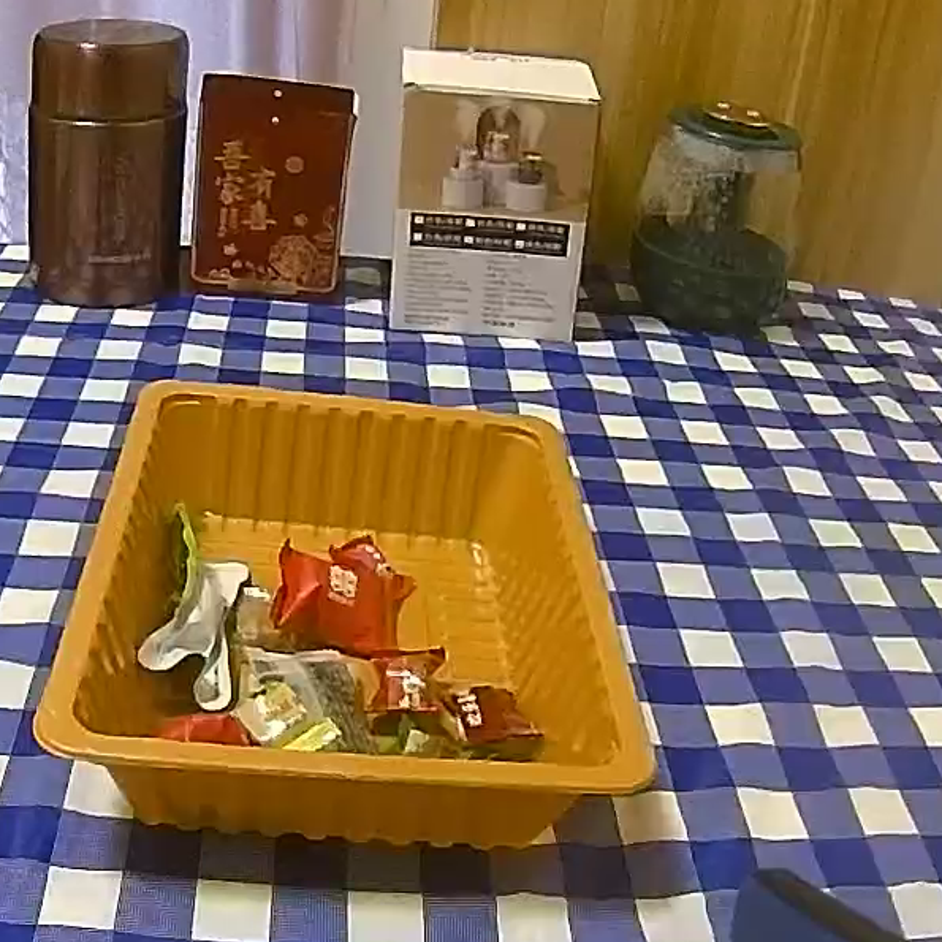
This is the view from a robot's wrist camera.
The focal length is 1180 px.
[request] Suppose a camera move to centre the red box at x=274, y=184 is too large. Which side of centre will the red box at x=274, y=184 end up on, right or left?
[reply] Right.
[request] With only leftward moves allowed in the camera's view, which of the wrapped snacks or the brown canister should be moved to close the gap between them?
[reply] The wrapped snacks.
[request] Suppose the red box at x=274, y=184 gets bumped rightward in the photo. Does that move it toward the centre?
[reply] Yes.
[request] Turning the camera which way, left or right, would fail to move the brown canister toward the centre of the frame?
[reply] Right.
